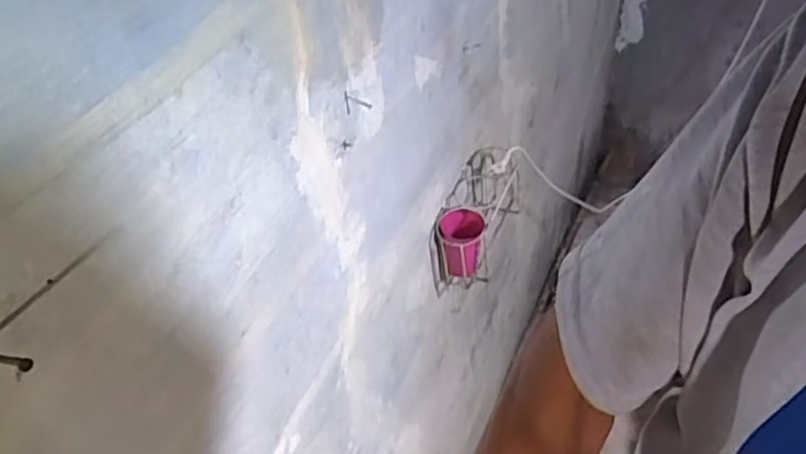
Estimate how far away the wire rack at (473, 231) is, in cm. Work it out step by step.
Edges: (502, 148), (438, 297)
Physical size ≈ 30.5 cm
Apparent size = √((502 - 438)² + (297 - 148)²) = 162 px
Focal length ≈ 670 px
Depth = focal length × physical size / apparent size = 670 × 30.5 / 162 = 126.1 cm
